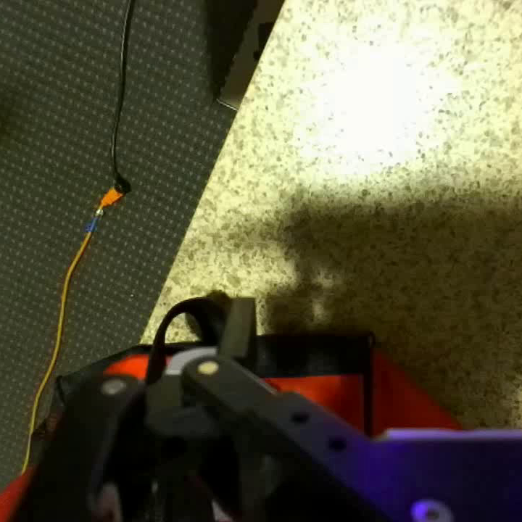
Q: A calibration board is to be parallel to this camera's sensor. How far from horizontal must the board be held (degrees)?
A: approximately 17 degrees
